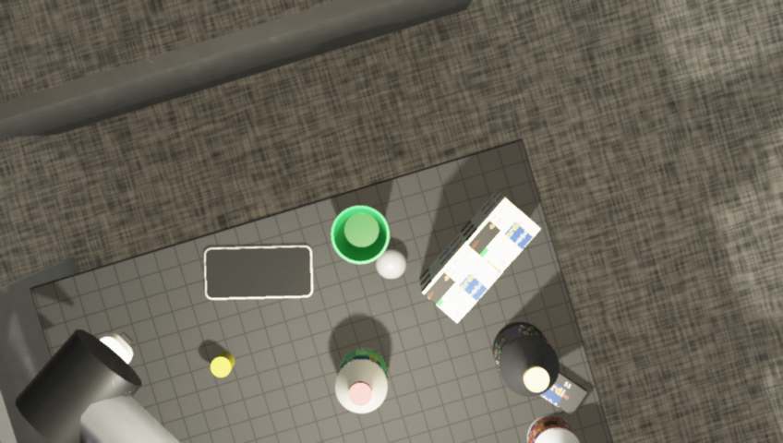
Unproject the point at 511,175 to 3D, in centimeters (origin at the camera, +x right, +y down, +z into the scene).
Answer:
(16.5, -6.3, 255.8)

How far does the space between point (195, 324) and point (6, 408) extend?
28.7 cm

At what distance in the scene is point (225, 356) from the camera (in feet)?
8.281

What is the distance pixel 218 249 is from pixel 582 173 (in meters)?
0.859

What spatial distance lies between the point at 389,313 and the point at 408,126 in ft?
2.246

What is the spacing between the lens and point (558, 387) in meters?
2.546

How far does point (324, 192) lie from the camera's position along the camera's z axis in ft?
10.483

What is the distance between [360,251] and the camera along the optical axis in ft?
8.287

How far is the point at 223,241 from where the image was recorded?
256.4cm

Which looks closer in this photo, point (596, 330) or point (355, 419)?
point (355, 419)

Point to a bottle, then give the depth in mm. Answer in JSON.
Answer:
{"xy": [525, 359], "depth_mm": 2339}

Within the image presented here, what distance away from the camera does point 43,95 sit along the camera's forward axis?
2.318 meters

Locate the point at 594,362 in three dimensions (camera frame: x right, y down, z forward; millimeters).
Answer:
(349, 243, 3211)

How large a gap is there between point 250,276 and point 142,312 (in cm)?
15.8

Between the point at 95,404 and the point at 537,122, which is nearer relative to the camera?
the point at 95,404

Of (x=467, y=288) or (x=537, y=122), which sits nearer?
(x=467, y=288)

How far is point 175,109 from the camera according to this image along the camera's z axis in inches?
125.50

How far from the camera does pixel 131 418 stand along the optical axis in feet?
7.014

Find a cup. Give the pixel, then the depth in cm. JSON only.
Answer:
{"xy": [360, 234], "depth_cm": 255.9}
